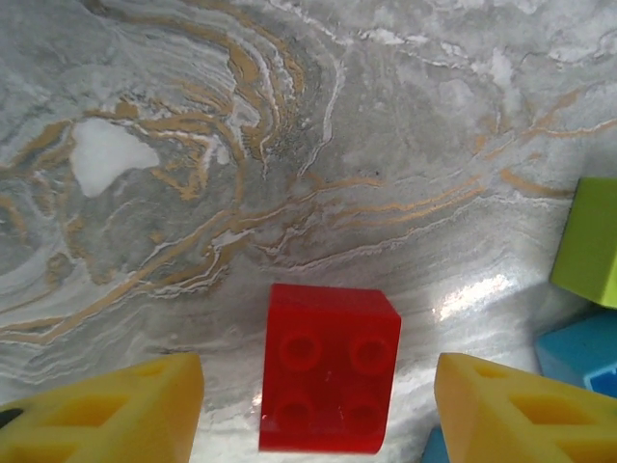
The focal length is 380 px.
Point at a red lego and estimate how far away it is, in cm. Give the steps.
Position in the image: (333, 337)
Endpoints: (264, 366), (392, 375)
Span in the image = √((392 - 264)² + (375 - 366)²) = 128 px
True span ≈ 3.0 cm
Distance = focal length · true span / span in the image = 380 · 3.0 / 128 = 8.9 cm
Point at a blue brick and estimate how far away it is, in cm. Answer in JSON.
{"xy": [576, 354], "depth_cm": 9.8}
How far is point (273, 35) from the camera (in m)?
0.094
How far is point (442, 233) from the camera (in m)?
0.106
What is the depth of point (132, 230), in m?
0.100
